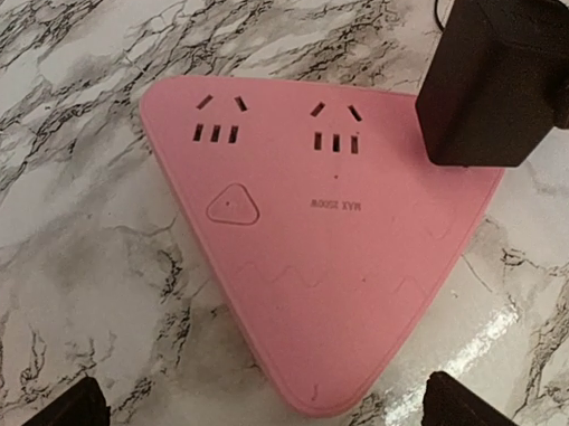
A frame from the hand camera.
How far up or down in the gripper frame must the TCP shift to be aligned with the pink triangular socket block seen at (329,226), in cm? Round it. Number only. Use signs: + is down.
-3
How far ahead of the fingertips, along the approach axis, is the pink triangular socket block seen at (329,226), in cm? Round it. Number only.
4
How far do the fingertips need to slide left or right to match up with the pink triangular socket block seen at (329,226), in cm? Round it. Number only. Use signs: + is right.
+2
